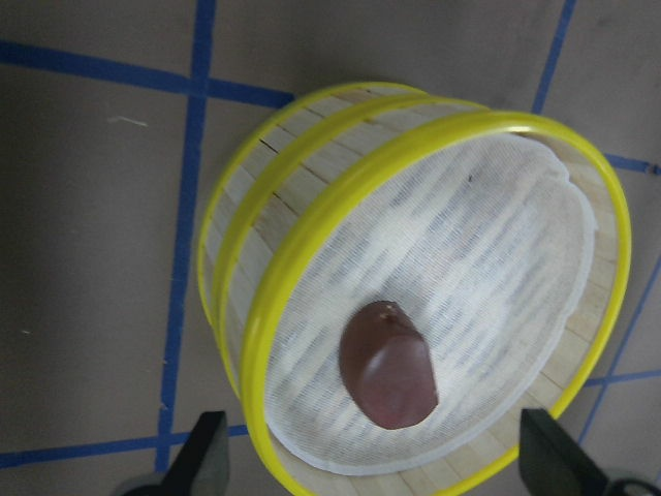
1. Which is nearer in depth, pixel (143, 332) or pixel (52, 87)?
Pixel (52, 87)
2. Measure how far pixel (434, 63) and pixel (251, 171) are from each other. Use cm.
~14.6 cm
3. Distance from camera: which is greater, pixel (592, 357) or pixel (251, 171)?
Pixel (592, 357)
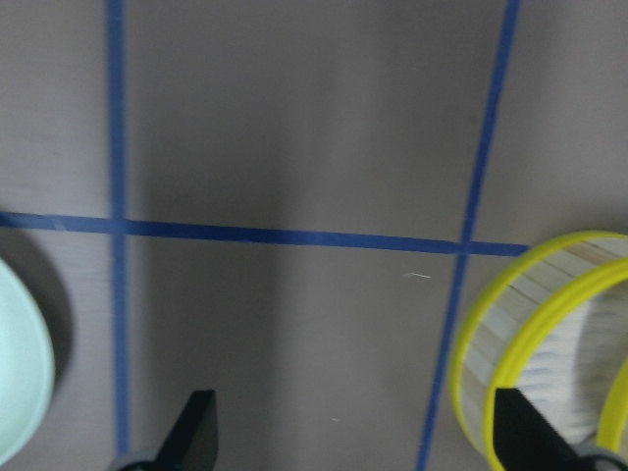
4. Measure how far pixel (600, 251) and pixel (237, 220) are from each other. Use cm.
~25.6 cm
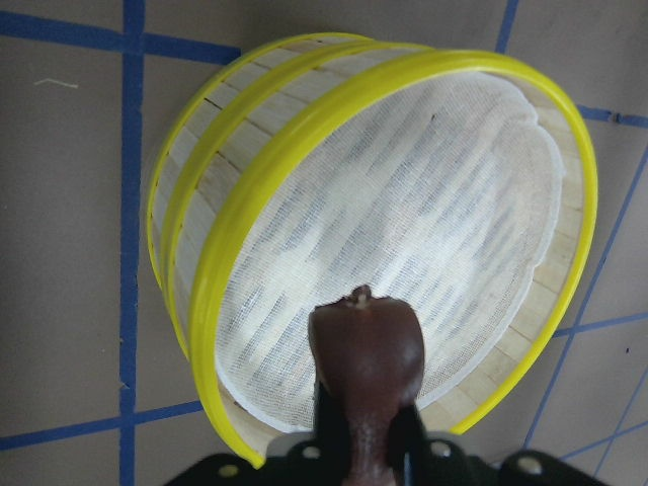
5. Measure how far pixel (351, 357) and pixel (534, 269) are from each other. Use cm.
~20.3 cm
